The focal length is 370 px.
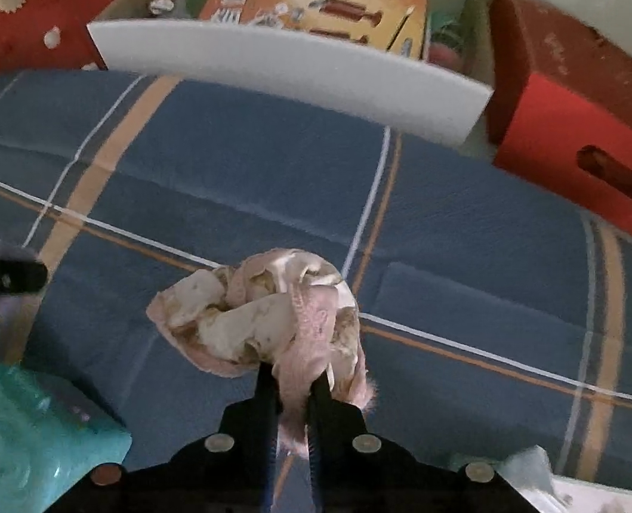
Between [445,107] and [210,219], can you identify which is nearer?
[210,219]

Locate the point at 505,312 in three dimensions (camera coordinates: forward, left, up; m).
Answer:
(0.228, -0.131, -0.037)

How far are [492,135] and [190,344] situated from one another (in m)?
0.367

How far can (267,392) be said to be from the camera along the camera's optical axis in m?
0.097

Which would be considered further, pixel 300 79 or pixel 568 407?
pixel 300 79

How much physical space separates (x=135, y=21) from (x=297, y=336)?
1.144ft

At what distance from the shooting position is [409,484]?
0.204ft

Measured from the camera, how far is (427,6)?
0.306 meters

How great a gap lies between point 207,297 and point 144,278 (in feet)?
0.370

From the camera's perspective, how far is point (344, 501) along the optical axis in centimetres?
6.1

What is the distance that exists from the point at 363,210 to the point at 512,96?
22.1cm

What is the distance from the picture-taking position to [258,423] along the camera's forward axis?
82 millimetres

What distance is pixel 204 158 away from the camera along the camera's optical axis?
0.258 m

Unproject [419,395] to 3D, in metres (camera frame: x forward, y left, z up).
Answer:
(0.205, -0.063, -0.083)

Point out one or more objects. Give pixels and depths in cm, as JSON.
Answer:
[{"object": "blue plaid cushion", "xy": [460, 260], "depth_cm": 24.0}, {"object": "pink scrunchie", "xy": [269, 321], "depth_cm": 11.6}, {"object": "white foam board", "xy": [281, 64], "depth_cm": 28.8}, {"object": "red box", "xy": [591, 153], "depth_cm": 30.4}, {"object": "teal plastic packet", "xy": [24, 440], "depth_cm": 10.6}]

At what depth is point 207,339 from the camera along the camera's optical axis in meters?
0.124

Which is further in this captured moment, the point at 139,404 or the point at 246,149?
the point at 246,149

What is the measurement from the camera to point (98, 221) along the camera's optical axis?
0.766 feet
